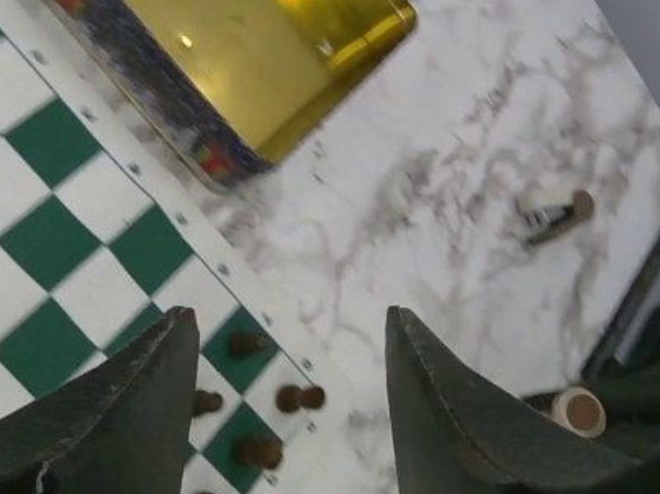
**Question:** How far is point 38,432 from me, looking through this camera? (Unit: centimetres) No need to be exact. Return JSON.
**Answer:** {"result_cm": 8}

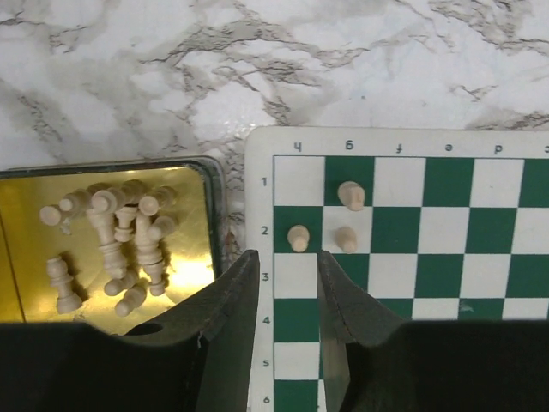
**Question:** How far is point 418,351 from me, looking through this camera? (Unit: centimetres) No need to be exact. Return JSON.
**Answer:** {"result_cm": 3}

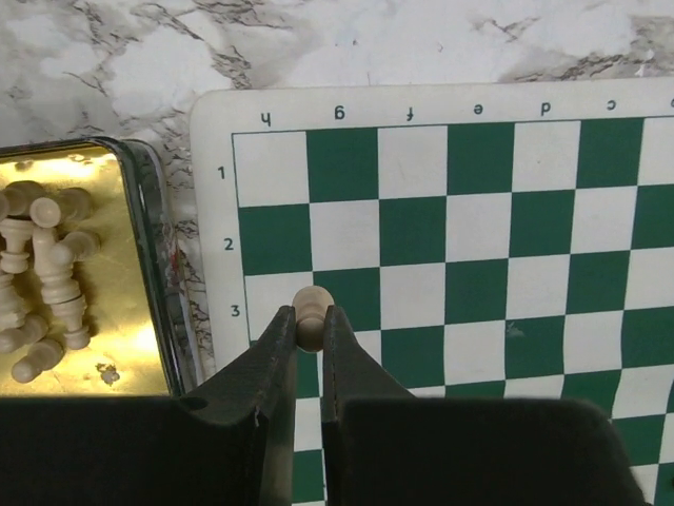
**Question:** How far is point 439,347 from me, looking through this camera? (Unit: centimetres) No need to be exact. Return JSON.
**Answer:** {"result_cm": 27}

